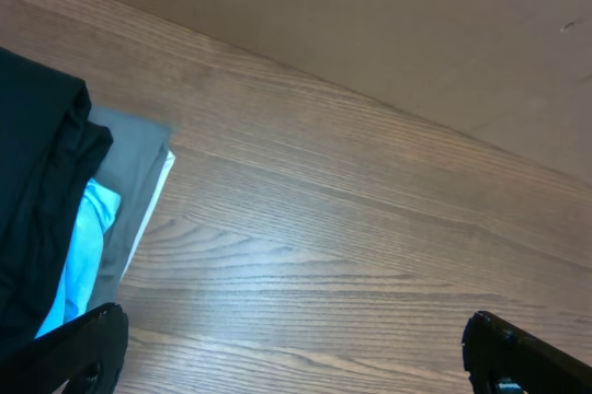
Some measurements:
Lining my fingers up with the black fabric near x=27, y=148 takes a sideways move of eighteen centimetres left.
Looking down the gripper's axis, the fingertips are behind the black fabric near x=27, y=148 by fifteen centimetres.
